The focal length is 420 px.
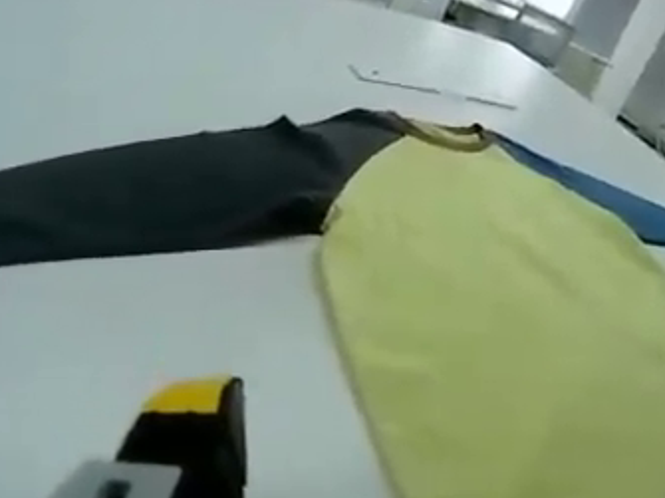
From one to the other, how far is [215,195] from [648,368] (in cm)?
34.0

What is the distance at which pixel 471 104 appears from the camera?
22.62 inches

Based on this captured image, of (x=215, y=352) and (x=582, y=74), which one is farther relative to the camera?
(x=582, y=74)

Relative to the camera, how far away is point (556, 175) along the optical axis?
45.4cm

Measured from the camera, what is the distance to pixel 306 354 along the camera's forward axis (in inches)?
8.43

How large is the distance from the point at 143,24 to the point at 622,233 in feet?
2.274

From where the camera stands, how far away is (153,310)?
210 millimetres

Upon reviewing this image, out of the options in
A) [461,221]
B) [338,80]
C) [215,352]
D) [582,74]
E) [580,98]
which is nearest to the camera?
[215,352]

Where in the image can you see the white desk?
(54, 338)

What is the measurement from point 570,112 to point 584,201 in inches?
18.03

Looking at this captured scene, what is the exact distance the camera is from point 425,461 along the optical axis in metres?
0.178

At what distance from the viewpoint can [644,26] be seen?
3076 millimetres

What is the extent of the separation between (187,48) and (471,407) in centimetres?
50.6

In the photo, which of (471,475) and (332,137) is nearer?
(471,475)

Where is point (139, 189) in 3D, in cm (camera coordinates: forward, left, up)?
(27.1, 13.9, 3.6)

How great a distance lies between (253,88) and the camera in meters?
0.428

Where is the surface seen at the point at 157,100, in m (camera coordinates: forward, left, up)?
(0.365, 0.179, 0.133)

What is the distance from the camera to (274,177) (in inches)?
12.34

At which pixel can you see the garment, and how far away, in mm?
(491, 318), 254 mm
